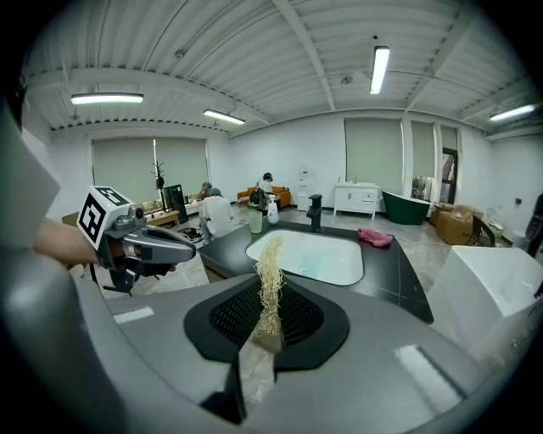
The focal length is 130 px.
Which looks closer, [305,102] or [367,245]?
[367,245]

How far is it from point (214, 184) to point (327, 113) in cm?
433.2

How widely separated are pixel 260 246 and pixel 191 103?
3580 millimetres

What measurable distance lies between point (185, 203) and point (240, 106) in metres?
3.307

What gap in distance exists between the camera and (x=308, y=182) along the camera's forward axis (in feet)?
11.590

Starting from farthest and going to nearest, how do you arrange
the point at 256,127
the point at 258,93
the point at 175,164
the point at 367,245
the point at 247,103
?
1. the point at 256,127
2. the point at 175,164
3. the point at 247,103
4. the point at 258,93
5. the point at 367,245

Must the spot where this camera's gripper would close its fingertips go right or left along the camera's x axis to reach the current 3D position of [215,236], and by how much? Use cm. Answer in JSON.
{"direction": "left", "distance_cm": 86.9}

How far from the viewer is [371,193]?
255.2 cm

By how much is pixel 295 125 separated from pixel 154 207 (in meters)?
4.697

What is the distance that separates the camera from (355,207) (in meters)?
2.824

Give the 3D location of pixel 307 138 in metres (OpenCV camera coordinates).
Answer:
(1.033, -2.141, 3.358)

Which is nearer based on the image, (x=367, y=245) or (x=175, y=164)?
(x=367, y=245)

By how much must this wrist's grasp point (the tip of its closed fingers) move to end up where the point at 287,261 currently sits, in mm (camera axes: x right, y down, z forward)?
(64, 131, 355)

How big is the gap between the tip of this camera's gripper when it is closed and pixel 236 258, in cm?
40.3

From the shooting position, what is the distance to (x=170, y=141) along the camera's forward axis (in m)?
3.033

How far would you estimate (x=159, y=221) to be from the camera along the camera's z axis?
7.665ft

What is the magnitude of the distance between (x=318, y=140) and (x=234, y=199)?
376.3cm

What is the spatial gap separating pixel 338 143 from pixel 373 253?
3.592 metres

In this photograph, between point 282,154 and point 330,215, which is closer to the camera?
point 330,215

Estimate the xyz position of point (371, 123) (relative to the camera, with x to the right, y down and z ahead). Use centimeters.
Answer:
(262.4, -235.7, 247.8)

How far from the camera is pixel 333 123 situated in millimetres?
2908

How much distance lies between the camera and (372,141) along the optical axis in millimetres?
2607

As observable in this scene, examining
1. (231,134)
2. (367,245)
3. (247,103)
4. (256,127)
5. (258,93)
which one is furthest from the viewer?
(231,134)

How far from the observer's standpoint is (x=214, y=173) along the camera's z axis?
4.361m

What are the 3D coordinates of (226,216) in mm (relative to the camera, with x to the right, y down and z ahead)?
(-682, 64, 1891)

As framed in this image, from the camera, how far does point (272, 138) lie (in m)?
3.845

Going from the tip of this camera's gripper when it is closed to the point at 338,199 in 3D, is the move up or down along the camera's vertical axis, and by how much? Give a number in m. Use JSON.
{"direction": "up", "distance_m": 0.373}
